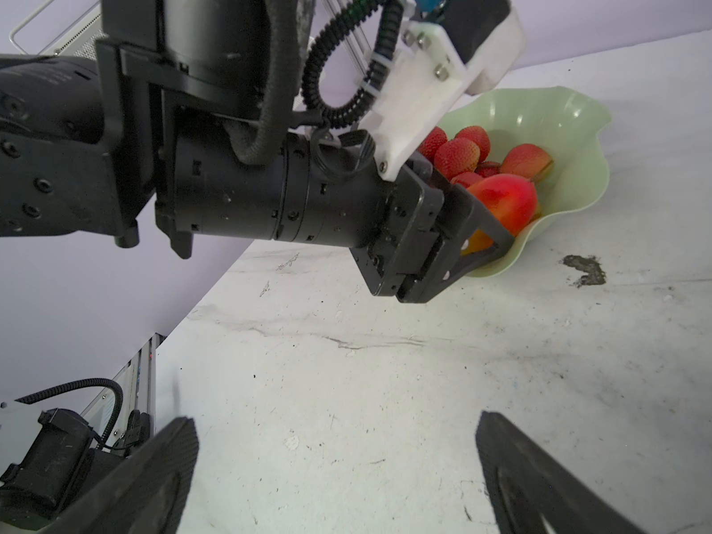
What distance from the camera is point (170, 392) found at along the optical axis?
45.0cm

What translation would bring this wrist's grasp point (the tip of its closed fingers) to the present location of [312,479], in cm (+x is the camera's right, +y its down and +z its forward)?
(-2.9, 11.7, 15.8)

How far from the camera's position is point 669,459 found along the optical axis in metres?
0.17

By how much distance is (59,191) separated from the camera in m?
0.11

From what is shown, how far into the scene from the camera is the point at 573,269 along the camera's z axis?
24.2 centimetres

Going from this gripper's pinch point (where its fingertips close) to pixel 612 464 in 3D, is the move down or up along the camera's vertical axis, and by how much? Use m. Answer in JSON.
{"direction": "down", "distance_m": 0.050}

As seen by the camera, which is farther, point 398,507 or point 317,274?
point 317,274

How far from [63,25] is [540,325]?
68.2cm

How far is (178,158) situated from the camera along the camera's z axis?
116 mm

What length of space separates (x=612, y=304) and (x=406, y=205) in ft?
0.55

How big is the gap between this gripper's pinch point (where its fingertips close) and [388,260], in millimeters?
89

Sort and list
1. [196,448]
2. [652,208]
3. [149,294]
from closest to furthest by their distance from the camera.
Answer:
[196,448] < [652,208] < [149,294]

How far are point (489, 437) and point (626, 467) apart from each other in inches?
5.37

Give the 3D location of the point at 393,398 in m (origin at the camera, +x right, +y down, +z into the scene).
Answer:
(0.030, 0.102, 0.257)

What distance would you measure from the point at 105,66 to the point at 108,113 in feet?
0.05

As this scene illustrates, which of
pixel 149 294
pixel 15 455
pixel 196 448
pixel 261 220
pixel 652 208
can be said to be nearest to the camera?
pixel 196 448

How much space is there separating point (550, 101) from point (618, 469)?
0.26 metres

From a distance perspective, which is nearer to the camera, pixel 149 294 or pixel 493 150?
pixel 493 150

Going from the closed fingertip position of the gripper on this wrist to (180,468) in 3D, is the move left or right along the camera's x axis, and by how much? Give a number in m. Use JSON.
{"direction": "left", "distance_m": 0.043}

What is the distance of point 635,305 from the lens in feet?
0.69

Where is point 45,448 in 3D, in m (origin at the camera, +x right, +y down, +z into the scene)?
(-0.314, 0.172, 0.284)

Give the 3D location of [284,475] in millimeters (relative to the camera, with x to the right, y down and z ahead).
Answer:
(-65, 174, 268)

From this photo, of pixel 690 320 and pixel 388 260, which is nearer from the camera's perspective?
pixel 388 260

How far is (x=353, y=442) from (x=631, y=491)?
16.9 centimetres

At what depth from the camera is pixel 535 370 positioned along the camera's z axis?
21.7 cm

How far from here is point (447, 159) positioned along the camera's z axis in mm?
275

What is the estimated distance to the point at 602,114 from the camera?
0.763 feet
